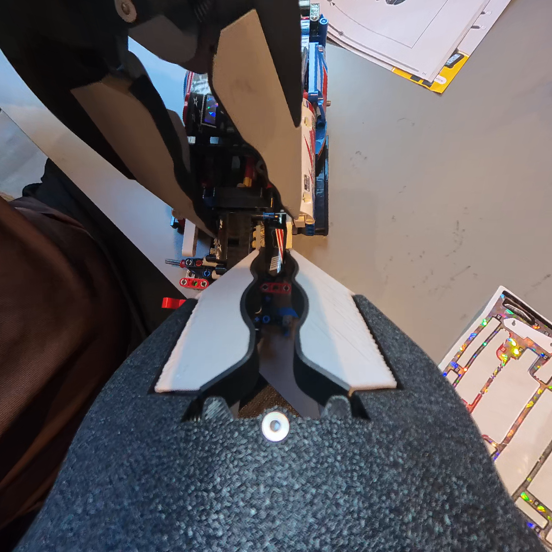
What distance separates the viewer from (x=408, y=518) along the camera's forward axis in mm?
40

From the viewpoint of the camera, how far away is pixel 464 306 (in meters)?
0.191

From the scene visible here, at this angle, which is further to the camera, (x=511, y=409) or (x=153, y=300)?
(x=153, y=300)

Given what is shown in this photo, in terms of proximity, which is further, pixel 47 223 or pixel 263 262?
pixel 47 223

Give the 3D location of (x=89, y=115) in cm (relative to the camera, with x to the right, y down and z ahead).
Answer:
(-7.7, -6.6, 9.8)

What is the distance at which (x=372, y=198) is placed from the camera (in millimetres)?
215

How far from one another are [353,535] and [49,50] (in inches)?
6.12

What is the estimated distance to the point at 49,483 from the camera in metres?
0.256

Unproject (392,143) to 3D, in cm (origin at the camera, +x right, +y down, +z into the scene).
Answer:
(11.1, -12.6, 22.4)

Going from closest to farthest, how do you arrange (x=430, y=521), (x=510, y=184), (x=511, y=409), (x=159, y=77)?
(x=430, y=521), (x=511, y=409), (x=510, y=184), (x=159, y=77)

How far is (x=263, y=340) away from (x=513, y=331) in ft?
0.642

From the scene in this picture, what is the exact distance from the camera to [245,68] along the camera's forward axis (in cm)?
8.8

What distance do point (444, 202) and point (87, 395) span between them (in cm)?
39.2

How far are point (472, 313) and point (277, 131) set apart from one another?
7.95 inches

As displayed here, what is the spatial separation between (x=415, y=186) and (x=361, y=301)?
17.7 centimetres

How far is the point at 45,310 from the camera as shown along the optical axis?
0.216 meters

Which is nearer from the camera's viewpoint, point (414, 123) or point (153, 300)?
point (414, 123)

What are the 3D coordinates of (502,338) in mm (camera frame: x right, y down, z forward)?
(176, 49, 182)

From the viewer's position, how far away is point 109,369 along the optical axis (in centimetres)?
26.5

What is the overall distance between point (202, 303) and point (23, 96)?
378 mm

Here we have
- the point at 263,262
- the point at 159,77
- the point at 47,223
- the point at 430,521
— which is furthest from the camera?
the point at 47,223

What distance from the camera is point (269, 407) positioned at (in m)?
0.195

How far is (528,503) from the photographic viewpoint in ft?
0.532
